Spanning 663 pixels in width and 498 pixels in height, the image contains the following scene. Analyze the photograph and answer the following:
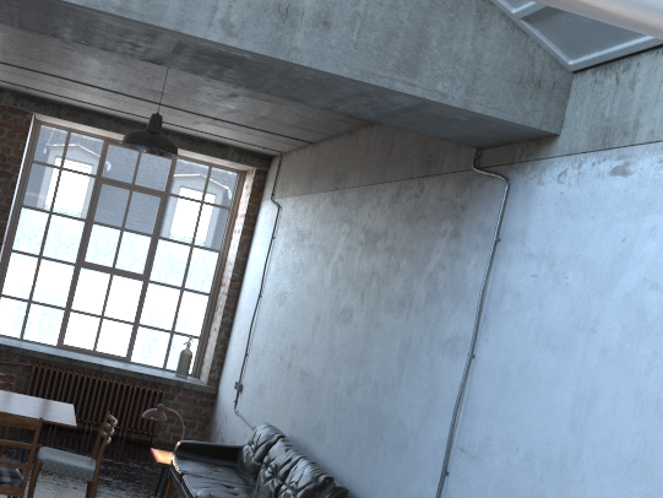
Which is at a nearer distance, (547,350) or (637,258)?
(637,258)

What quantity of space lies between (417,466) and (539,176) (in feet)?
6.61

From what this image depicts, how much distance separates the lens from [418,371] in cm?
723

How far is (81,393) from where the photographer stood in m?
13.3

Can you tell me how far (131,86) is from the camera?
1073cm

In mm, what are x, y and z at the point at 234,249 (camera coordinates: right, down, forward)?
(-1272, 8, 14201)

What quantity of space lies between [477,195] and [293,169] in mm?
5767

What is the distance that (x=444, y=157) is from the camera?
7.71m

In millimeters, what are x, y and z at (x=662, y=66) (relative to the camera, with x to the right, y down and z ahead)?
(1526, -842, 5138)

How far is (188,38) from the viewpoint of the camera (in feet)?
18.3

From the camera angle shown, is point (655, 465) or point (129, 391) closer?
point (655, 465)

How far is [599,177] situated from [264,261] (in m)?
7.79

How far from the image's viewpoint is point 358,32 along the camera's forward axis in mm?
5703

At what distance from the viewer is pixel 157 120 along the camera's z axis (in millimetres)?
8939

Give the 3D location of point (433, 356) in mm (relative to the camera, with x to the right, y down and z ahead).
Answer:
(650, 690, 7046)

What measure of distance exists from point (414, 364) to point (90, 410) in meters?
7.08

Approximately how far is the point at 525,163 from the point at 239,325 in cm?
763

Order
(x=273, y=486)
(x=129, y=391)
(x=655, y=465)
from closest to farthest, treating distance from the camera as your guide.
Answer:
1. (x=655, y=465)
2. (x=273, y=486)
3. (x=129, y=391)

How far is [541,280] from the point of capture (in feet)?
19.1

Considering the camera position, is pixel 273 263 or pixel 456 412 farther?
pixel 273 263

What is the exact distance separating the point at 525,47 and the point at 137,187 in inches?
363

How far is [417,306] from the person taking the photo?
754 centimetres

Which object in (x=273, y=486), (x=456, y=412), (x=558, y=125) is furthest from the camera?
(x=273, y=486)
